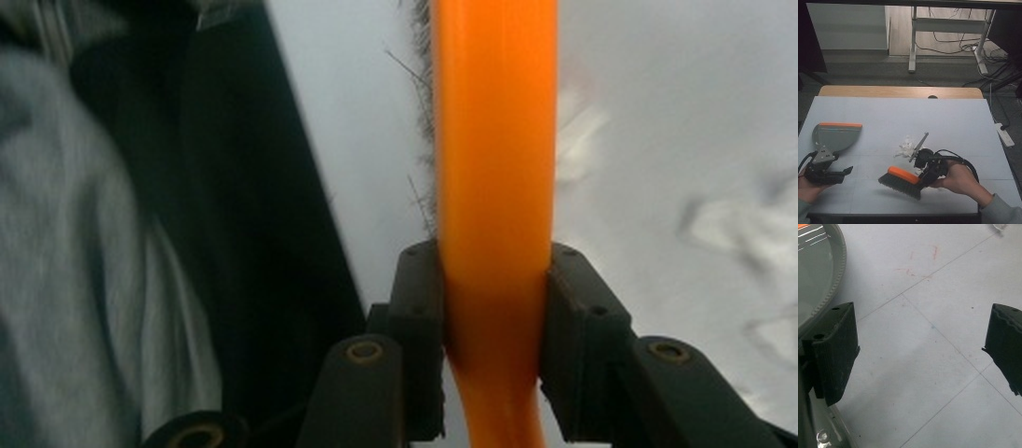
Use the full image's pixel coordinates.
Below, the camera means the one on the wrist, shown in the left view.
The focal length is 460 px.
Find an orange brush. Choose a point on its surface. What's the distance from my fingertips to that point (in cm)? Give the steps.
Where the fingertips would meet: pixel (483, 288), depth ~ 11.2 cm
Orange brush: pixel (497, 159), depth ~ 8.5 cm
Forward = object depth - fingertip depth = 8.5 - 11.2 = -2.7 cm
Right of the fingertips ~ 0.1 cm
Down from the fingertips ~ -2.6 cm
Total distance = sqrt(forward**2 + right**2 + down**2) = sqrt((-2.7)**2 + 0.1**2 + (-2.6)**2) = 3.7 cm
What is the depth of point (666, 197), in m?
0.165
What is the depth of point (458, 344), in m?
0.095
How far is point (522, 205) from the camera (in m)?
0.087
